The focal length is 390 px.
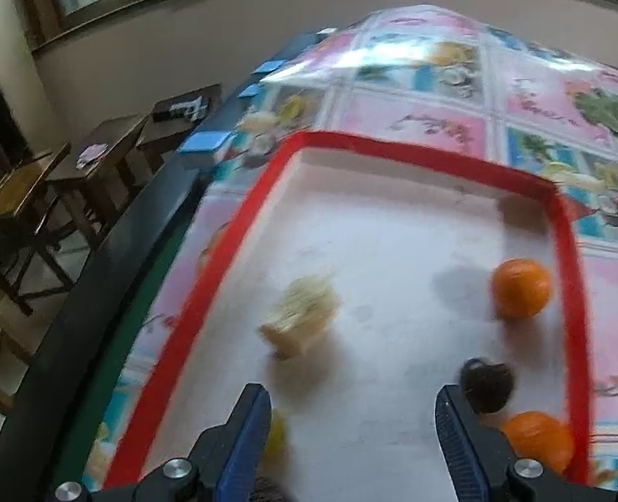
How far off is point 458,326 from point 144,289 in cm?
20.6

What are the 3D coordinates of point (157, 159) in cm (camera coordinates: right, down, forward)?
(-45.5, -27.7, 109.1)

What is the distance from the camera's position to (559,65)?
1.221ft

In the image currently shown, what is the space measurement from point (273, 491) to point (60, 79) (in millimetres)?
1900

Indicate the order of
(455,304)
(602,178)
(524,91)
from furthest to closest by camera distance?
1. (524,91)
2. (602,178)
3. (455,304)

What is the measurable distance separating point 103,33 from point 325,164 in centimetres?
152.2

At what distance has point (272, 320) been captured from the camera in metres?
0.178

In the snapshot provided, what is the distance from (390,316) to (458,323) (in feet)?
0.122

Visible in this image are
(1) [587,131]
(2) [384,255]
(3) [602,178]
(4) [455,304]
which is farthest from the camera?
(1) [587,131]

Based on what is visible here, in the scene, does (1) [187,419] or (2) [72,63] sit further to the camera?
(2) [72,63]

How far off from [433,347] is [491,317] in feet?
0.129

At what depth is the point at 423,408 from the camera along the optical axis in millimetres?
167

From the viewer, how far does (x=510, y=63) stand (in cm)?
36.7

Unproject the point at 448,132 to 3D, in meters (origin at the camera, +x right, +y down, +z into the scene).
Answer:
(0.115, -0.103, 0.306)

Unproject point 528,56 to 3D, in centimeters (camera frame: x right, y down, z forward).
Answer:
(25.3, -24.4, 37.8)

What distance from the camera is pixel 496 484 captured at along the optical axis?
64 millimetres

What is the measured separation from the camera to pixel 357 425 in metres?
0.166

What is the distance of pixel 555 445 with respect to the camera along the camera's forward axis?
120 mm

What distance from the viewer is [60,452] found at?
17.9cm

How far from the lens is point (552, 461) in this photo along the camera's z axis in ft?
0.383

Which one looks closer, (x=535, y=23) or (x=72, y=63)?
(x=535, y=23)

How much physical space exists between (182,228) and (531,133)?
31.2cm

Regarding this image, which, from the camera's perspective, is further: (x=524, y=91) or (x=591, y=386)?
(x=524, y=91)
